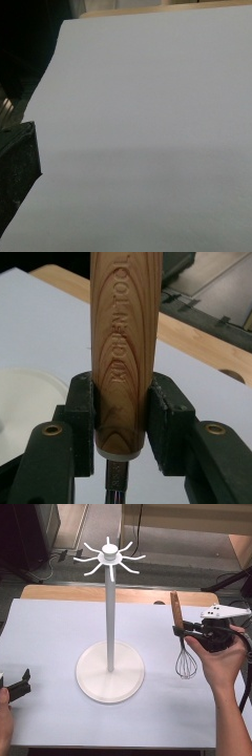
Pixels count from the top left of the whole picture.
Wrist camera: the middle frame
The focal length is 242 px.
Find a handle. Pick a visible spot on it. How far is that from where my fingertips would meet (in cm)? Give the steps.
Where the fingertips would meet: at (124, 399), depth ≈ 11.2 cm
Handle: at (126, 356), depth ≈ 8.4 cm
Ahead = object depth - fingertip depth = 8.4 - 11.2 = -2.8 cm
Right of the fingertips ≈ -0.2 cm
Down from the fingertips ≈ -1.6 cm
Distance = √(ahead² + right² + down²) = √((-2.8)² + (-0.2)² + (-1.6)²) = 3.2 cm
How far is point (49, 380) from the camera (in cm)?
35.3
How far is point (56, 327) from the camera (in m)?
0.45
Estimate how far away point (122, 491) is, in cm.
9.7
